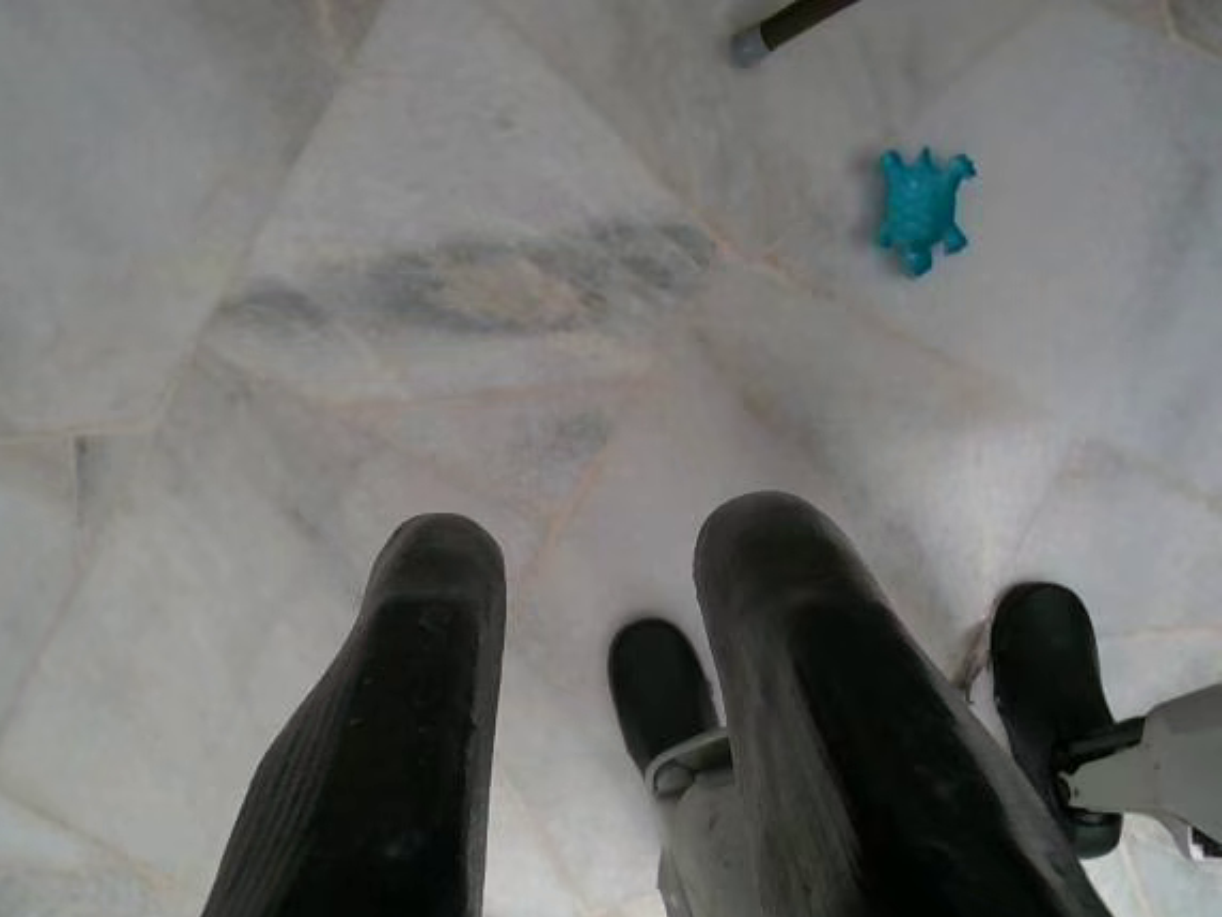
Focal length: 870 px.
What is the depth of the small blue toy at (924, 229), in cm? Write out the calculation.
True span ≈ 9.0 cm
Edges: (922, 275), (929, 149)
Span in the image = √((929 - 922)² + (275 - 149)²) = 126 px
Depth = focal length · true span / span in the image = 870 · 9.0 / 126 = 62.1 cm
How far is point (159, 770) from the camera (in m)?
0.66
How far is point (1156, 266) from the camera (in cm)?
62.9
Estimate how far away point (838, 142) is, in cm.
63.6
